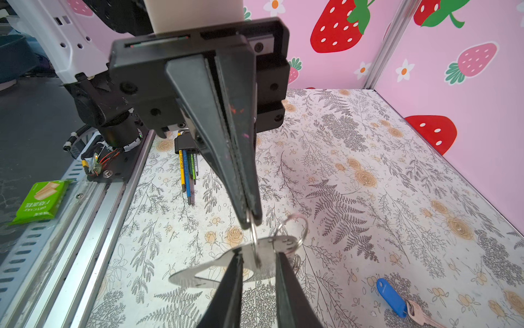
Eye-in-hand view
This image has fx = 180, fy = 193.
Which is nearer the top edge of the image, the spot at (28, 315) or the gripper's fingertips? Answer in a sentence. The gripper's fingertips are closer to the top edge than the spot at (28, 315).
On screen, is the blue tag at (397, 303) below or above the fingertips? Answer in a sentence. In the frame, the blue tag at (397, 303) is below the fingertips.
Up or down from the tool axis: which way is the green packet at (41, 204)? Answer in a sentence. The gripper should go down.
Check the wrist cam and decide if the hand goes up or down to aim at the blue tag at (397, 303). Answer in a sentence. Nudge it down.
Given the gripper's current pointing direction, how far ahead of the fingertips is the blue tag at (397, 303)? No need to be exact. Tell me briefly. About 0.08 m.
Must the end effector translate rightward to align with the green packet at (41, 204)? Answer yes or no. no
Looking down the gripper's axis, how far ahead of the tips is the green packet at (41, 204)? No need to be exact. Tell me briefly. Close to 0.17 m.
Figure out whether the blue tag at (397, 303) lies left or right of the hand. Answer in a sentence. I'm going with right.
